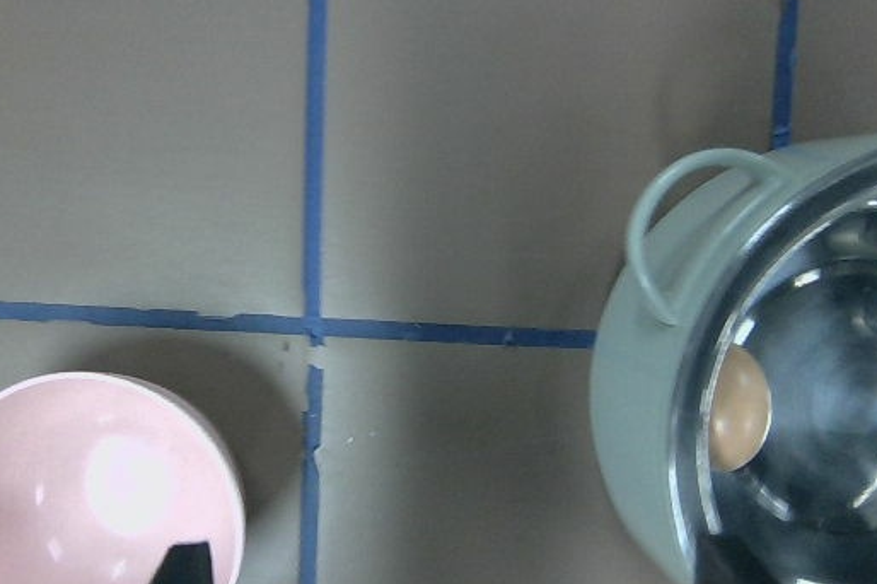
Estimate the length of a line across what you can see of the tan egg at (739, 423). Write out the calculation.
True size ~ 5.8 cm
Opposite edges: (736, 468), (746, 351)
Size in the image = sqrt((746 - 736)**2 + (468 - 351)**2) = 117 px
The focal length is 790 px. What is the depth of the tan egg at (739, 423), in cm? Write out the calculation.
Depth = focal length * true size / size in the image = 790 * 5.8 / 117 = 39.2 cm
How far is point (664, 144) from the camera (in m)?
0.458
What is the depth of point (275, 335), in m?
0.464
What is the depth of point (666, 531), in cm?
32.0
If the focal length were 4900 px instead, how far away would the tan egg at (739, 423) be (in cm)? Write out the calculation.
Depth = focal length * true size / size in the image = 4900 * 5.8 / 117 = 242.9 cm
